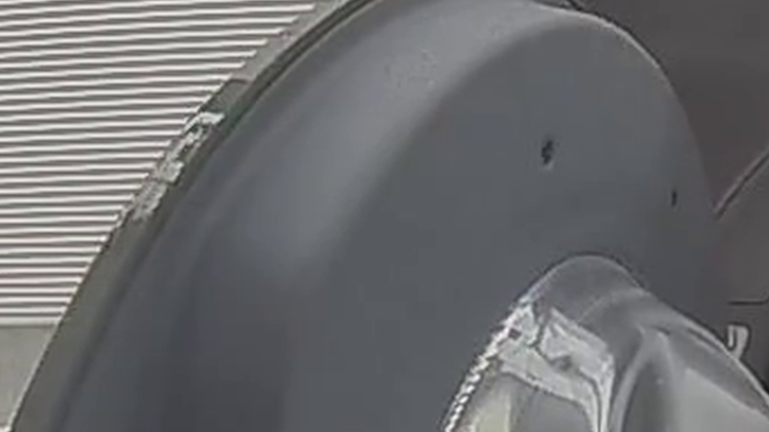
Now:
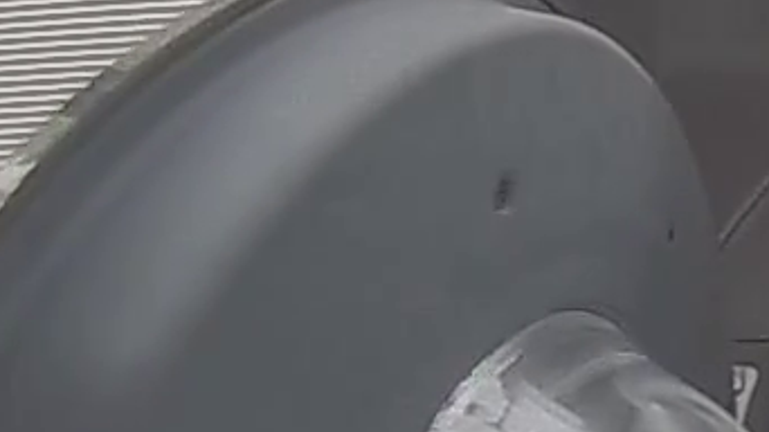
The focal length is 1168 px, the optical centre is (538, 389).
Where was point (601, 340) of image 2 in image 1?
[616, 279]
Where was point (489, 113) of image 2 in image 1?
[535, 91]
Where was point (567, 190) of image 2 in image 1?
[595, 154]
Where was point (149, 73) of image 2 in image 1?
[300, 51]
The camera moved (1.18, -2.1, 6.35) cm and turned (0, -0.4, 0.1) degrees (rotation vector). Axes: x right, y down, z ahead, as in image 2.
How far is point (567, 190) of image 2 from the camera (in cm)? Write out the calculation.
In image 1: (595, 154)
Lens distortion: small
With the camera's turn undone = (595, 154) rotated by (0, 0.4, -0.1) degrees = (603, 154)
Disparity in x = 603 - 567 = 36 px
Pixels from centre = 603 - 538 = 65 px
Depth = (focal length * move right - pixels from centre * move ahead) / disparity = (1168 * 1.18 - 65 * 6.35) / 36 = (1378.24 - 412.75) / 36 = 965.49 / 36 = 26.8 cm
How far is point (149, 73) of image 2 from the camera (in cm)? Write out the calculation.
In image 1: (300, 51)
Lens distortion: too large to triangulate
Depth by eye ~ 17.0 cm
